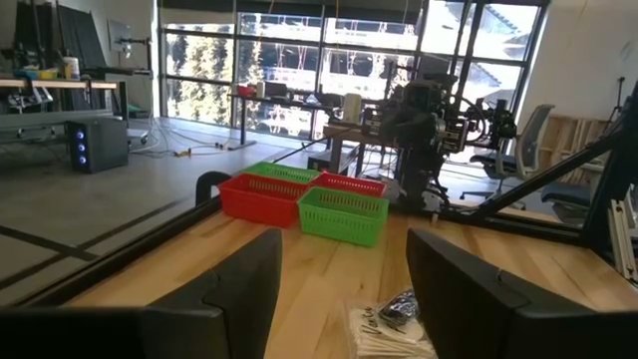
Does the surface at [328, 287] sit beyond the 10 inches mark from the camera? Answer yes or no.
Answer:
yes
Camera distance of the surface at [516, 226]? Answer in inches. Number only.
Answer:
26.5
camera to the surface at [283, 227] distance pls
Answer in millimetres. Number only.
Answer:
579
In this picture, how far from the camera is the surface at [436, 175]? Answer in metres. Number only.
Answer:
0.702
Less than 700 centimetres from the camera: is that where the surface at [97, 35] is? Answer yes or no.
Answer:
yes
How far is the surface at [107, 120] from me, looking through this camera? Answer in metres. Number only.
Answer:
3.183
